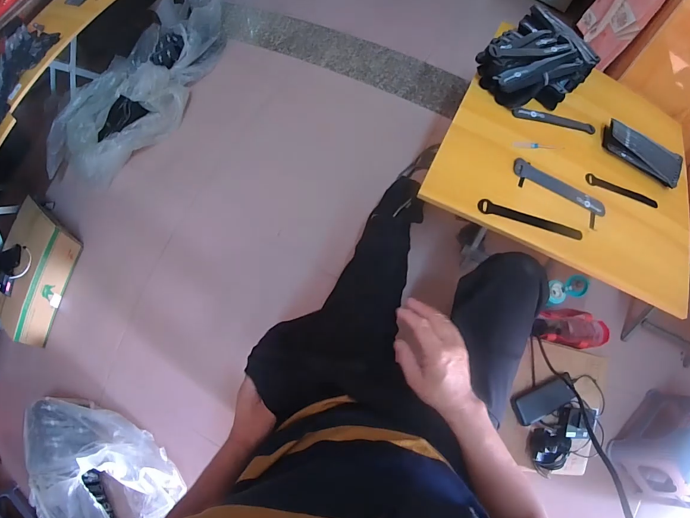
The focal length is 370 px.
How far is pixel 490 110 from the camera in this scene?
0.621 m

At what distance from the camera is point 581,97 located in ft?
2.130

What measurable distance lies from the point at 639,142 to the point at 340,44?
1196 millimetres

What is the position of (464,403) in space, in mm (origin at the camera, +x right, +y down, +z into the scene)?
(142, 185, 421)

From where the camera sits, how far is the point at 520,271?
0.508m

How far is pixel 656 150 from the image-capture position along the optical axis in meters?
0.541

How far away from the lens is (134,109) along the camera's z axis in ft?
3.731

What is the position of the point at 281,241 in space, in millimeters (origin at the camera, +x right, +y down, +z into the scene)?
(-191, -51, 1096)

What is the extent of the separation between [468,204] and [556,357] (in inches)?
17.29

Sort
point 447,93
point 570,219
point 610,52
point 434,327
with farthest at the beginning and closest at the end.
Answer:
point 447,93 → point 610,52 → point 570,219 → point 434,327

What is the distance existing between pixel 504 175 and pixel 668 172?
0.400 meters

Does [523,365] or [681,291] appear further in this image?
[523,365]

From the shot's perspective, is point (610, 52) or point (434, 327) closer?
point (434, 327)

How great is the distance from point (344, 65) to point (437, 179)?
3.144 feet

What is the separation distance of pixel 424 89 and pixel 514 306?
1.041m

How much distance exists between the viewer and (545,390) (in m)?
0.704

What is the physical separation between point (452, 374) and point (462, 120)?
17.56 inches

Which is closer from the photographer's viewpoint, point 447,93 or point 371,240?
point 371,240

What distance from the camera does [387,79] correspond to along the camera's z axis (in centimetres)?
126.3

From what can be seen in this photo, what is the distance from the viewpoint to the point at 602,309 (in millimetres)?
980

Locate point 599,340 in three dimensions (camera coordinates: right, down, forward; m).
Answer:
(0.635, 0.225, 0.758)

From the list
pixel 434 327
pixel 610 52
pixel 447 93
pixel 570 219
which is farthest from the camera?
pixel 447 93

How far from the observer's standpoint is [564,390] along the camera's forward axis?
69.5 cm
